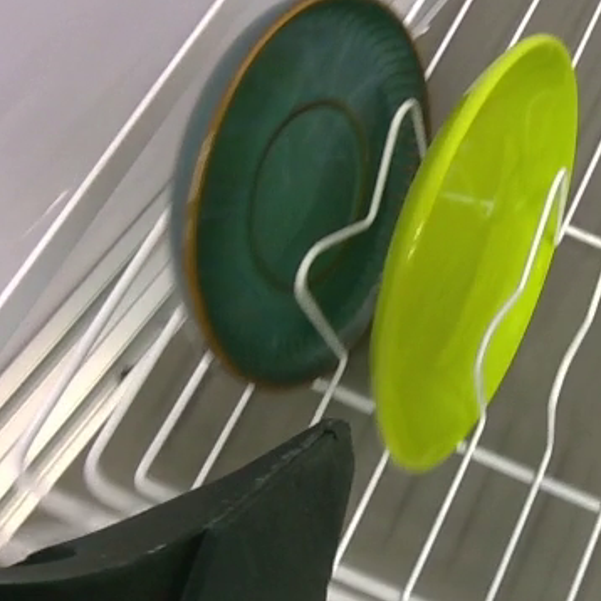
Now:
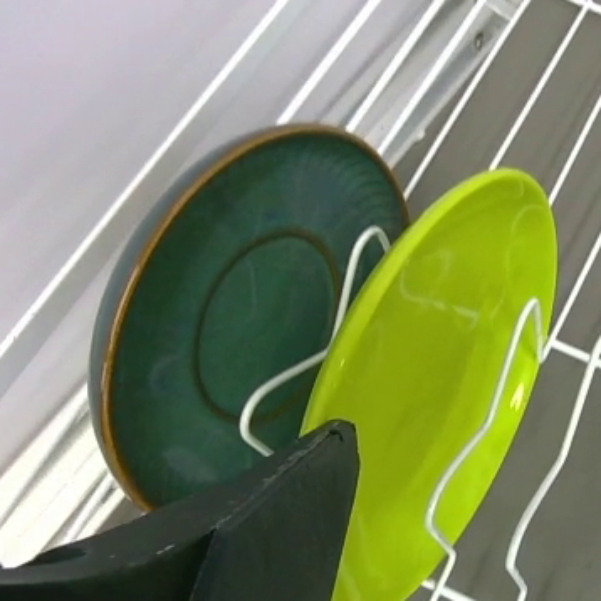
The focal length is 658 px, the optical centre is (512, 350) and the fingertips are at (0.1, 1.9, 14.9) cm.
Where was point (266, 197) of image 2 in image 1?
[309, 63]
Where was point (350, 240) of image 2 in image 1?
[380, 113]
